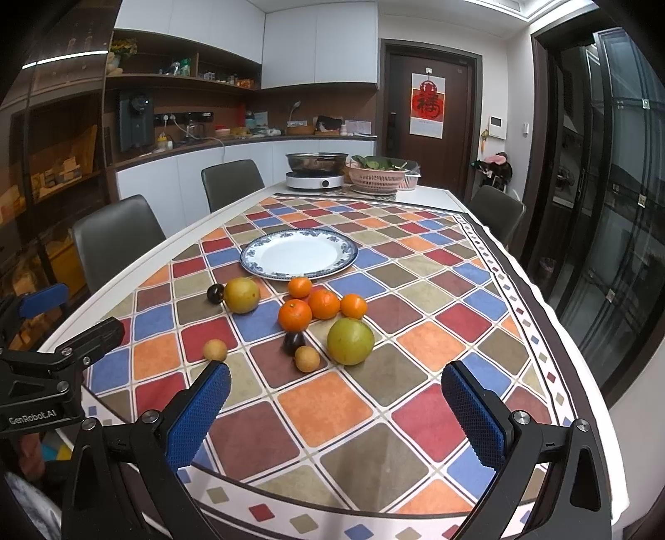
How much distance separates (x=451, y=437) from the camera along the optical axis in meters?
0.185

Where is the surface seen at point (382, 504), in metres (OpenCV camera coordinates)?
(0.035, 0.164, 0.139)

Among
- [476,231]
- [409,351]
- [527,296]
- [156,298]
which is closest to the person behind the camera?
[409,351]

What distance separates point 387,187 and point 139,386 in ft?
3.090

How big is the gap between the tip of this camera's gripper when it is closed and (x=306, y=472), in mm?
117

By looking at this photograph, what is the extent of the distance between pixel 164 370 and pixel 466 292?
448mm

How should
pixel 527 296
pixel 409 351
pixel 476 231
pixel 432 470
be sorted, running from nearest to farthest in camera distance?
1. pixel 432 470
2. pixel 409 351
3. pixel 527 296
4. pixel 476 231

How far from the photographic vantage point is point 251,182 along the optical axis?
1119 millimetres

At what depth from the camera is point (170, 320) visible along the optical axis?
306 mm

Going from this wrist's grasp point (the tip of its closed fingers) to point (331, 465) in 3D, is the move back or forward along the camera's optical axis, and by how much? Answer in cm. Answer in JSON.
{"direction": "forward", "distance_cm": 3.9}

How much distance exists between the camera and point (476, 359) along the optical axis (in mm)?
265

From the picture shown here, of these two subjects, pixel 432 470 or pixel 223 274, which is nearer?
pixel 432 470

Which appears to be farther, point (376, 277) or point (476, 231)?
point (476, 231)

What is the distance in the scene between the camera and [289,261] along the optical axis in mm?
449

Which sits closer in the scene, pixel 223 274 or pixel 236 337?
pixel 236 337

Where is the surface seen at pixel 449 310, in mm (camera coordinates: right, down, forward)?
(163, 35, 346)

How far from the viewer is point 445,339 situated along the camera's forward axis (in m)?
0.296

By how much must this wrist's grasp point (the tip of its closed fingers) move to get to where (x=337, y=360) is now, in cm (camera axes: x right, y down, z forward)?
(0.0, 3.8, 12.1)

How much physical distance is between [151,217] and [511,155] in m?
2.579

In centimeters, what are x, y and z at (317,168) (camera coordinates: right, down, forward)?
(-7.2, -45.6, 91.7)

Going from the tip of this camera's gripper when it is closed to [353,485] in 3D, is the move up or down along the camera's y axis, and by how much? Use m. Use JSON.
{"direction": "down", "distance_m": 0.117}

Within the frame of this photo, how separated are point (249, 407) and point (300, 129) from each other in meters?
2.358

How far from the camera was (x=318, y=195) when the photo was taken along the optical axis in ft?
2.954

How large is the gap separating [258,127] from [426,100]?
1651 millimetres

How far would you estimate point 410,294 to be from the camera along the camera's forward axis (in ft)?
1.239

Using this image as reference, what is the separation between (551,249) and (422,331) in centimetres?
201.3

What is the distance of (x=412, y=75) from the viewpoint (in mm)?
1755
